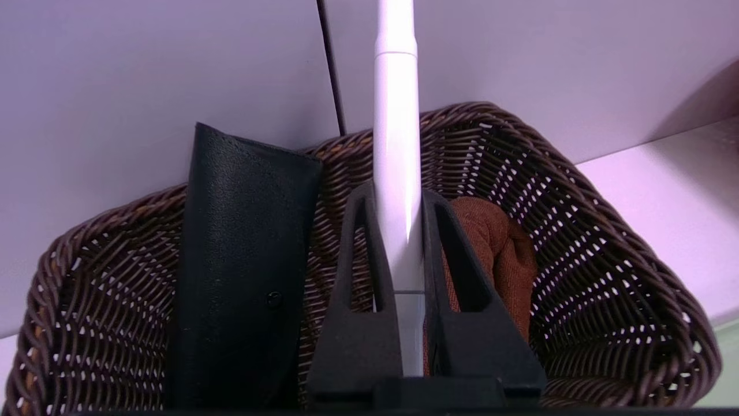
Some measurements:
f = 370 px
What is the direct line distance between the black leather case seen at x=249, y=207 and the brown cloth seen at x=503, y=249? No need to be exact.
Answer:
around 0.16 meters
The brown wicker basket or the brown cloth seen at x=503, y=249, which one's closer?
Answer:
the brown wicker basket
